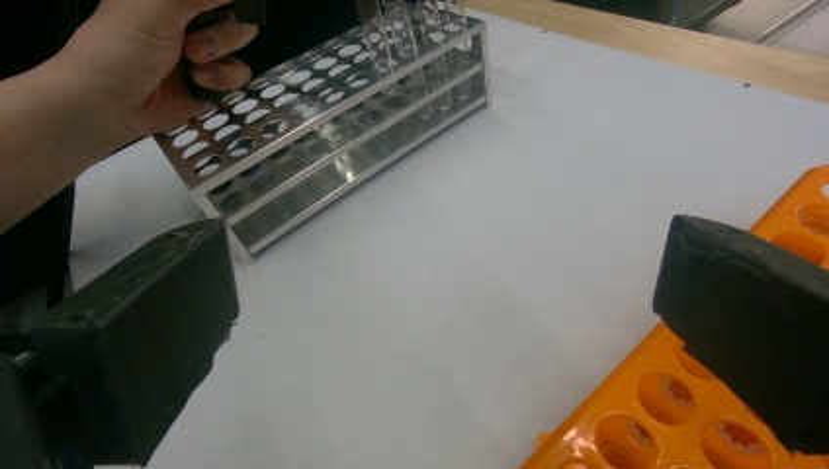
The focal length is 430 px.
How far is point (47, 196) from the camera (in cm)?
29.0
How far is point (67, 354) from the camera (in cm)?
5.3
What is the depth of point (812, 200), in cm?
18.8
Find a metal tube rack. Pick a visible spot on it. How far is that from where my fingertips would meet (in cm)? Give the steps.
Where the fingertips would meet: at (447, 259), depth ≈ 11.2 cm
Metal tube rack: at (300, 133), depth ≈ 27.4 cm
Forward = object depth - fingertip depth = 27.4 - 11.2 = 16.2 cm
Right of the fingertips ≈ -8.2 cm
Down from the fingertips ≈ -7.1 cm
Straight-line distance = √(forward² + right² + down²) = √(16.2² + (-8.2)² + (-7.1)²) = 19.5 cm
